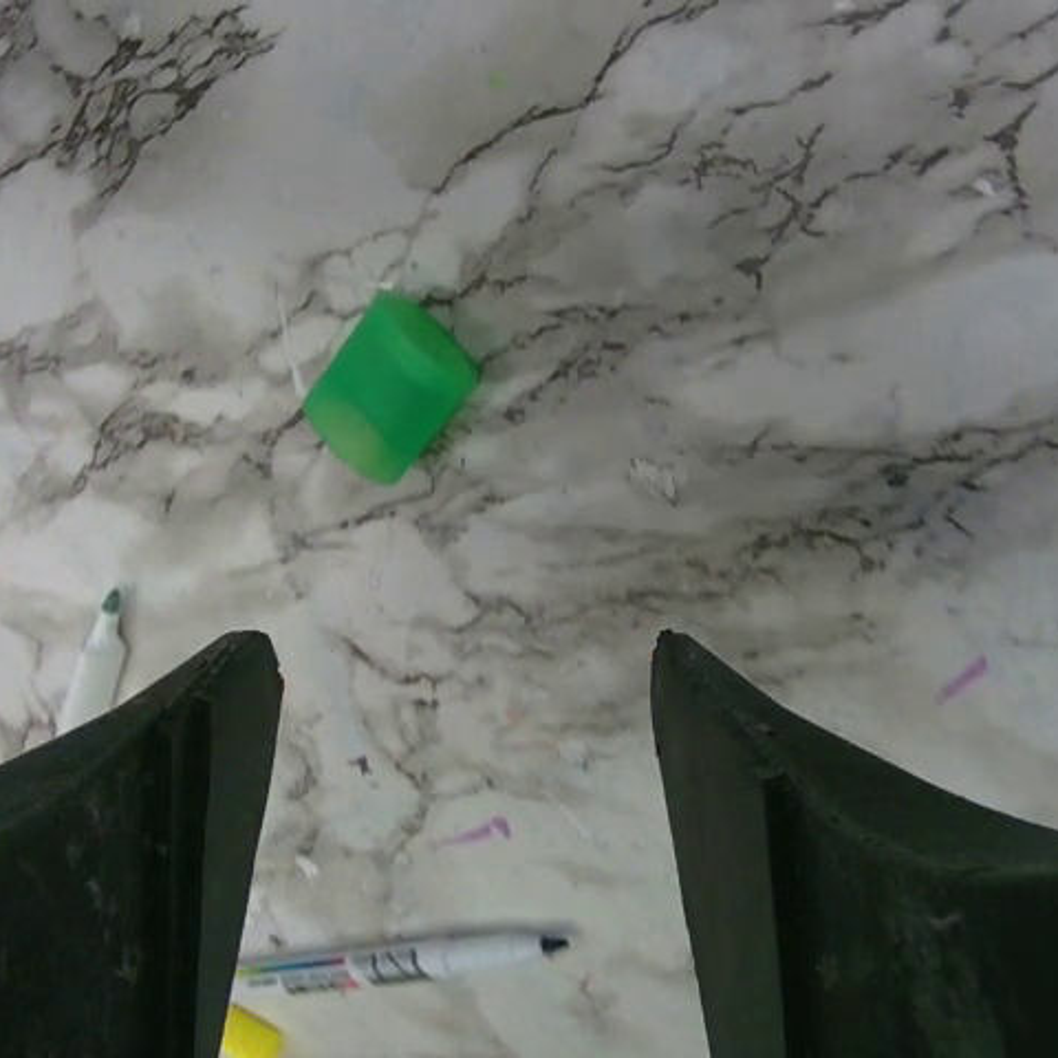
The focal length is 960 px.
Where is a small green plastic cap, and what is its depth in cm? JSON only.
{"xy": [389, 391], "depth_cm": 18.9}
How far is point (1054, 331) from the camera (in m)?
0.147
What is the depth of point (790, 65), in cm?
15.1
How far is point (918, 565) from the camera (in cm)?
16.8
